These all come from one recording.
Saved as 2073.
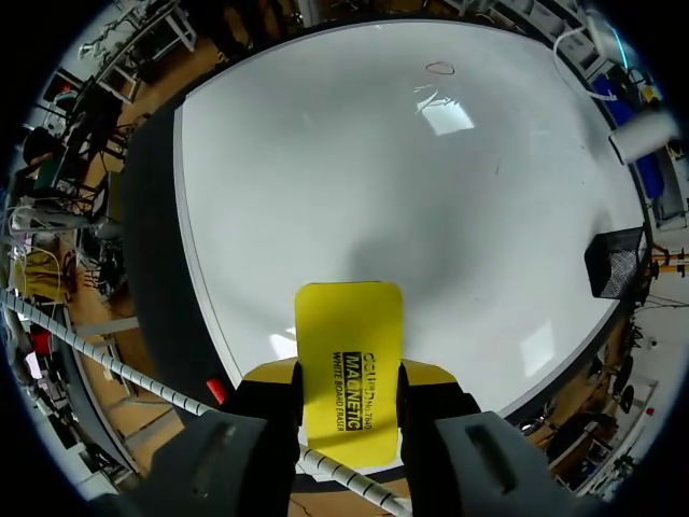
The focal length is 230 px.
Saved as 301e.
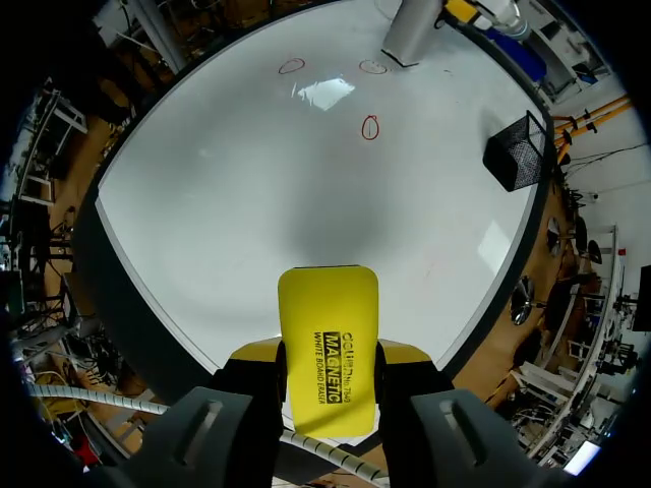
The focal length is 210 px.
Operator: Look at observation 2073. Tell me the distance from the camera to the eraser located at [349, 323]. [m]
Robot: About 0.093 metres from the camera.
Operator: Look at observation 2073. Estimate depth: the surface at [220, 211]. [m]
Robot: The camera is 0.202 metres from the surface at [220, 211].
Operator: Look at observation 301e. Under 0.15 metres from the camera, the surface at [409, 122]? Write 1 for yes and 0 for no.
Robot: 0
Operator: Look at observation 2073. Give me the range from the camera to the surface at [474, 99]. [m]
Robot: Approximately 0.192 metres.
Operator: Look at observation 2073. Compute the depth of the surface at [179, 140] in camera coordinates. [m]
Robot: Looks like 0.212 metres.
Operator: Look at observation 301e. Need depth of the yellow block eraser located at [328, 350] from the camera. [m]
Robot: 0.089 metres from the camera.
